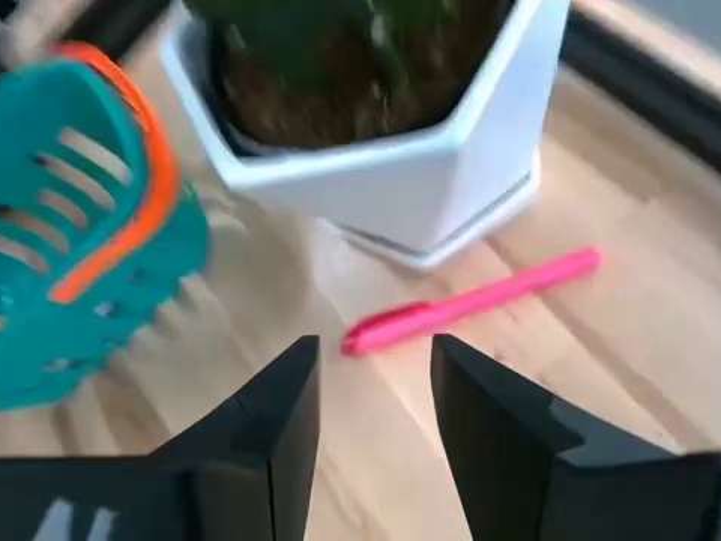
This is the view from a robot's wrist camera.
**Which has the lower depth value, the surface at (289,268) or the surface at (546,411)?
a. the surface at (289,268)
b. the surface at (546,411)**
b

**What's the depth of the surface at (607,239) in this frame?
a. 0.112 m
b. 0.242 m**
b

**Camera-to-surface at (143,394) range?
a. 0.171 m
b. 0.320 m**
b

**If I'm looking through this camera, how far away is the surface at (530,284)?
a. 0.097 m
b. 0.154 m
c. 0.386 m
d. 0.244 m**
d

